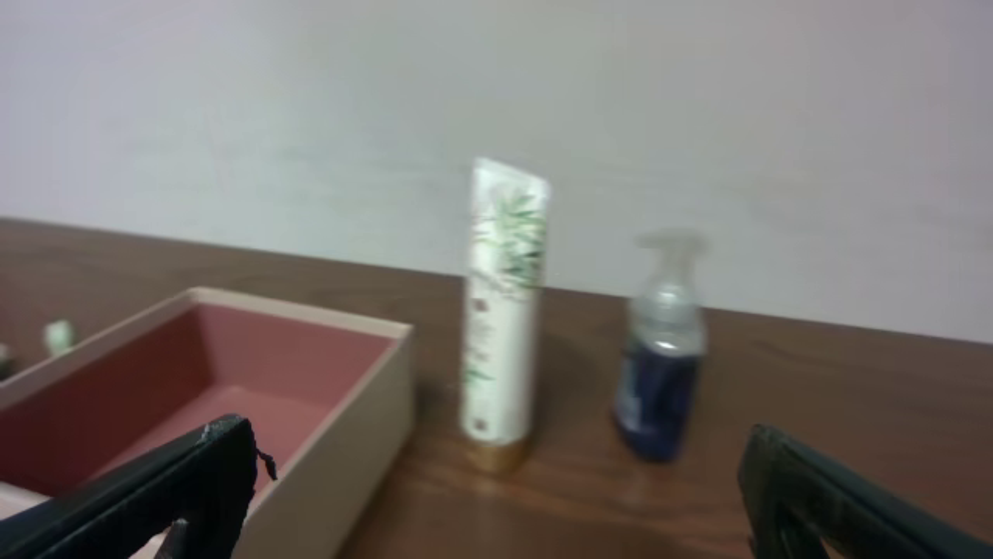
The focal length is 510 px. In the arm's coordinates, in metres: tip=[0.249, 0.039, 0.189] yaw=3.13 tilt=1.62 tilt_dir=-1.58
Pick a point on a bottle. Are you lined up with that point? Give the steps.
Bottle: at (667, 340)
Spot straight below the gripper: below the image
Gap right in the image: about 0.117 m
Gap up in the image: about 0.226 m
Image right, in the arm's axes = (cos(yaw), sin(yaw)) = (cos(3.13), sin(3.13)) = (-1.000, 0.012)
Image up, in the arm's axes = (-sin(yaw), cos(yaw)) = (-0.012, -1.000)
Move = gap right * image right + gap up * image up = 0.117 * (-1.000, 0.012) + 0.226 * (-0.012, -1.000) = (-0.120, -0.225) m
Goal = tip + move = (0.249, 0.039) + (-0.120, -0.225) = (0.129, -0.186) m
Length of the move = sqrt((-0.120)^2 + (-0.225)^2) = 0.255 m
Lined up (within 0.02 m)? 0.255 >= 0.02, so no
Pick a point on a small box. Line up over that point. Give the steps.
Small box: at (298, 365)
Spot straight below the gripper: below the image
Gap right in the image: about -0.156 m
Gap up in the image: about 0.267 m
Image right, in the arm's axes = (cos(yaw), sin(yaw)) = (cos(3.13), sin(3.13)) = (-1.000, 0.012)
Image up, in the arm's axes = (-sin(yaw), cos(yaw)) = (-0.012, -1.000)
Move = gap right * image right + gap up * image up = -0.156 * (-1.000, 0.012) + 0.267 * (-0.012, -1.000) = (0.153, -0.269) m
Goal = tip + move = (0.249, 0.039) + (0.153, -0.269) = (0.402, -0.230) m
Length of the move = sqrt(0.153^2 + (-0.269)^2) = 0.309 m
Lined up before moving (within 0.02 m)? 0.309 >= 0.02, so no
